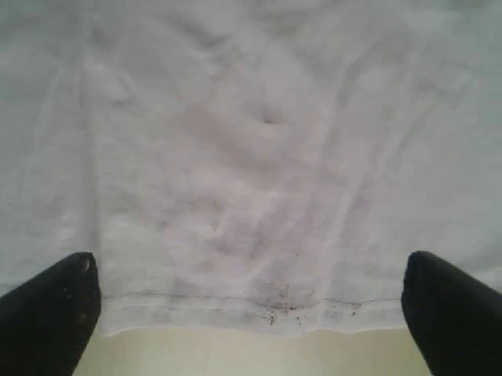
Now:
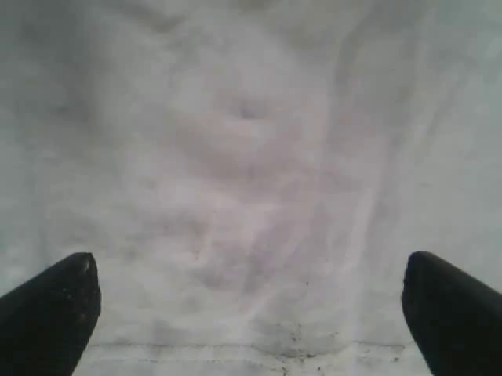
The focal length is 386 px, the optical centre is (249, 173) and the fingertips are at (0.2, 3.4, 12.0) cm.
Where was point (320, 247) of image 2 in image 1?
[310, 227]
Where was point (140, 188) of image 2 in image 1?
[176, 172]
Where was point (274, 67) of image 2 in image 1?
[294, 82]
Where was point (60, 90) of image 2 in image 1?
[120, 89]
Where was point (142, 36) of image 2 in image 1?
[191, 51]
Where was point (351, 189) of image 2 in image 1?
[339, 183]
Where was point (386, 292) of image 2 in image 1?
[354, 263]
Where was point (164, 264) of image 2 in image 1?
[188, 233]
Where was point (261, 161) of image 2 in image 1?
[273, 157]
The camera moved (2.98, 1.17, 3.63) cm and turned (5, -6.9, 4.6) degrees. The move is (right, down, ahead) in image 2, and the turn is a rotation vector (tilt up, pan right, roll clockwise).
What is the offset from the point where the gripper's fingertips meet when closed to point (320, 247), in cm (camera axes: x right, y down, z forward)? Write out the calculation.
Match in image 1: (310, 227)
Lens distortion: small
With the camera's turn undone = (310, 227) rotated by (-5, 6.9, -4.6) degrees = (366, 257)
Shift in x = 366 - 320 = 46 px
Pixels from centre = 366 - 249 = 117 px
Depth = (focal length * move right - pixels from centre * move ahead) / shift = (386 * 2.98 - 117 * 3.63) / 46 = (1150.28 - 424.71) / 46 = 725.57 / 46 = 15.8 cm
Right of the camera = (x - centre x) * depth / focal length = (320 - 249) * 15.8 / 386 = 2.9 cm
Down from the camera = (y - centre y) * depth / focal length = (247 - 173) * 15.8 / 386 = 3.0 cm
Offset = (right, down, depth) - fingertips = (2.9, 3.0, 15.8) - (0.2, 3.4, 12.0) = (2.7, -0.4, 3.8) cm
Between the fingers? no
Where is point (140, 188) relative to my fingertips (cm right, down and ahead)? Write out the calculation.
Match in image 1: (176, 172)
Lens distortion: small
With the camera's turn undone = (176, 172) rotated by (-5, 6.9, -4.6) degrees = (225, 209)
Shift in x = 225 - 140 = 85 px
Pixels from centre = 225 - 249 = -24 px
Depth = (focal length * move right - pixels from centre * move ahead) / shift = (386 * 2.98 - (-24) * 3.63) / 85 = (1150.28 - (-87.12)) / 85 = 1237.4 / 85 = 14.6 cm
Right of the camera = (x - centre x) * depth / focal length = (140 - 249) * 14.6 / 386 = -4.1 cm
Down from the camera = (y - centre y) * depth / focal length = (188 - 173) * 14.6 / 386 = 0.6 cm
Offset = (right, down, depth) - fingertips = (-4.1, 0.6, 14.6) - (0.2, 3.4, 12.0) = (-4.3, -2.8, 2.6) cm
Between the fingers? no
